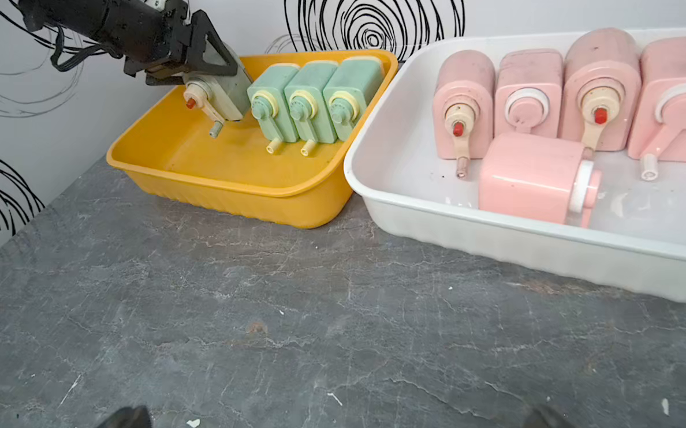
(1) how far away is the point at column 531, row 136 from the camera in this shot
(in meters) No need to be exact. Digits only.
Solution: 0.30
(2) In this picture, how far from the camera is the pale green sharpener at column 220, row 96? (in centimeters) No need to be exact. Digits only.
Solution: 49
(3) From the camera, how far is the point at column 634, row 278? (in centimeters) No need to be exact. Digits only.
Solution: 26
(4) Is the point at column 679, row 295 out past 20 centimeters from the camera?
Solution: Yes.
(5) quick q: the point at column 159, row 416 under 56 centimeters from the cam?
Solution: Yes.
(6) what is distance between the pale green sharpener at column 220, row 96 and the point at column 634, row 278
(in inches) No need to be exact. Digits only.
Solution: 18
